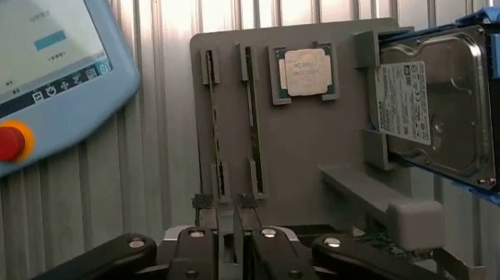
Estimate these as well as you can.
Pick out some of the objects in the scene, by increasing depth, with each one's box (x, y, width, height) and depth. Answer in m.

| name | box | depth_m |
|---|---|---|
| silver hard drive | [375, 26, 121, 164] | 0.254 |
| computer processor chip | [274, 43, 63, 56] | 0.342 |

